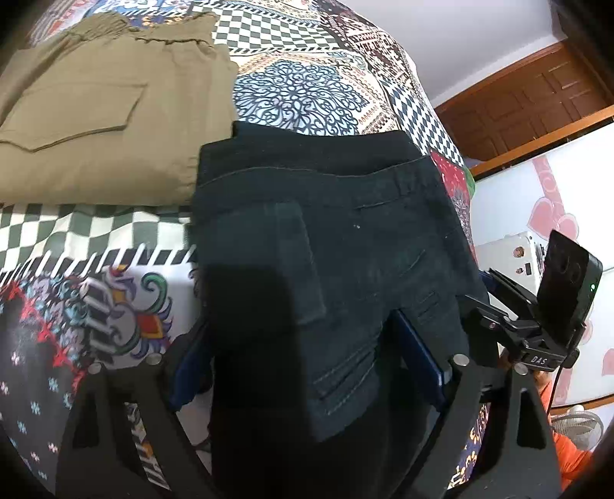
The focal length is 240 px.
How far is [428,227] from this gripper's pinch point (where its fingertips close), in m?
0.097

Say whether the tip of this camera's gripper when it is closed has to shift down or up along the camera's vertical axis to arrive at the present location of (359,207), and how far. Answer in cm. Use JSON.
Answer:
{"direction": "up", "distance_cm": 5.6}

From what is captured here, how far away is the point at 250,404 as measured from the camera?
7.7 centimetres

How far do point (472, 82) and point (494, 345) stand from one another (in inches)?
93.04

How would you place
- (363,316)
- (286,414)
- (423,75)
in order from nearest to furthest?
(286,414)
(363,316)
(423,75)

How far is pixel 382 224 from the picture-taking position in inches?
4.99

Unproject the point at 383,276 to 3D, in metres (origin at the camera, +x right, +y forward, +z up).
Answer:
(0.038, 0.114, -0.014)

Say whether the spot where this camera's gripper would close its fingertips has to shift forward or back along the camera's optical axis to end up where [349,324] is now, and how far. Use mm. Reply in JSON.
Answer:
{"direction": "back", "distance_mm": 38}

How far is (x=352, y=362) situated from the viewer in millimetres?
88

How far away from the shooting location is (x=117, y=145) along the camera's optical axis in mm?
81

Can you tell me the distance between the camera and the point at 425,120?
287 millimetres

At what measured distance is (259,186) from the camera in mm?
92

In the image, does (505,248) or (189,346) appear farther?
(505,248)

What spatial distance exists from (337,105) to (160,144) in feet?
0.455

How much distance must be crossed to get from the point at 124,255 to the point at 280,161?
96 millimetres

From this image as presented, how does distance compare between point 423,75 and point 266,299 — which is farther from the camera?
point 423,75

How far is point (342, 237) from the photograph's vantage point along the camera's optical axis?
10.7 centimetres

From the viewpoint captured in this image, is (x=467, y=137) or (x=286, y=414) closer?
(x=286, y=414)

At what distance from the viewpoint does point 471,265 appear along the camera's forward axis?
6.01 inches

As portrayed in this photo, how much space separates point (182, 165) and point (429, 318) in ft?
0.523

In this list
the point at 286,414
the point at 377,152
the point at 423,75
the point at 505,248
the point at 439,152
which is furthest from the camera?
the point at 423,75

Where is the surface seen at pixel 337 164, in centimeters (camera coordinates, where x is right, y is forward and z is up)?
(1.7, 12.8, 4.8)

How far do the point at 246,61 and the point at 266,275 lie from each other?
0.787 feet

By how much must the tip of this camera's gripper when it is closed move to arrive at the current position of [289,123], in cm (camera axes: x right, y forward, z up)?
(-1.2, 2.0, 12.3)

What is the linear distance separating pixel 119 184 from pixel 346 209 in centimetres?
11.5

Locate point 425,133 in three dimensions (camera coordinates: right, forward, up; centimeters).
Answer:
(16.7, 27.7, 16.4)

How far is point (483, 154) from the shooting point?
1.398 meters
